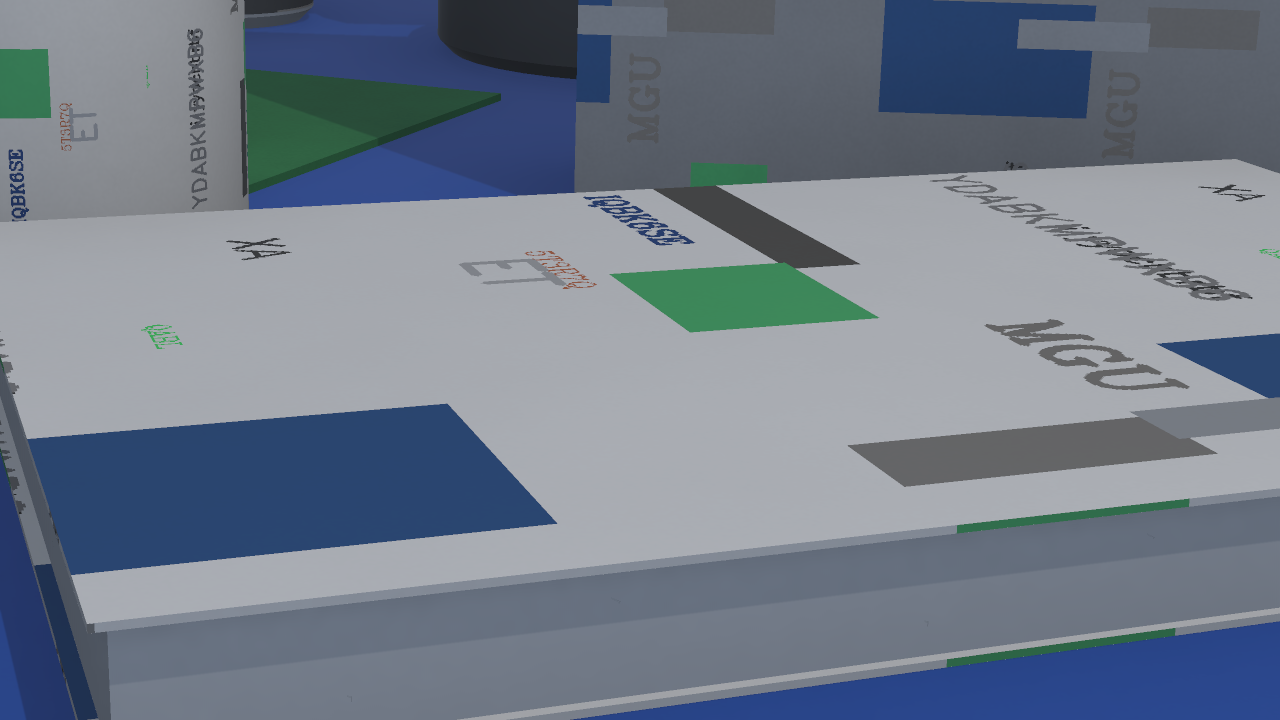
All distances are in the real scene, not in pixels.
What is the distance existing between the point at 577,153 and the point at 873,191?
0.073m

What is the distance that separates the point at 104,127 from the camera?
36.4cm

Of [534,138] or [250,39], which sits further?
[250,39]

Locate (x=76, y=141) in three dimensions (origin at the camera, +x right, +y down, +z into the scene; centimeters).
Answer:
(-9.3, -3.6, 36.2)

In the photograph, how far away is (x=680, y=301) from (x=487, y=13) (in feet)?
1.030

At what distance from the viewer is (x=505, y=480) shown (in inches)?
9.74

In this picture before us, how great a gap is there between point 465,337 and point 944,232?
10.5cm

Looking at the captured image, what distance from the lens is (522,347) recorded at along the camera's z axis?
298 millimetres

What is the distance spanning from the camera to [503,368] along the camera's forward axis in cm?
28.9

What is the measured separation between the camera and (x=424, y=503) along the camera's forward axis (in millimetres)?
240

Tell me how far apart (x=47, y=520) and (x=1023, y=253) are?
0.557ft

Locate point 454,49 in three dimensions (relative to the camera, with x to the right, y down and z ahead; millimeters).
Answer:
(-54, -91, 641)

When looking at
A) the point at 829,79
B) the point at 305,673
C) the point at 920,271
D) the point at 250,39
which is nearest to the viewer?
the point at 305,673

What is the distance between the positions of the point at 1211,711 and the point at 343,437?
104 mm

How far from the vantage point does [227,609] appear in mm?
211

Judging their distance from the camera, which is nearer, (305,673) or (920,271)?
(305,673)

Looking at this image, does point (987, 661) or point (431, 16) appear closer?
point (987, 661)

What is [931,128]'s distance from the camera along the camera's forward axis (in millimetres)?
445

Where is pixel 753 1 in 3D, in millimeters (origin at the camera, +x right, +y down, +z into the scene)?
(23, -72, 438)

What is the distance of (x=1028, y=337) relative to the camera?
311mm

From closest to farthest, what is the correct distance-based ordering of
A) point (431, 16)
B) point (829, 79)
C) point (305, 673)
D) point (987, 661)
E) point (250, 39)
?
point (305, 673) → point (987, 661) → point (829, 79) → point (250, 39) → point (431, 16)

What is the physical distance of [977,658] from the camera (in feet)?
0.801
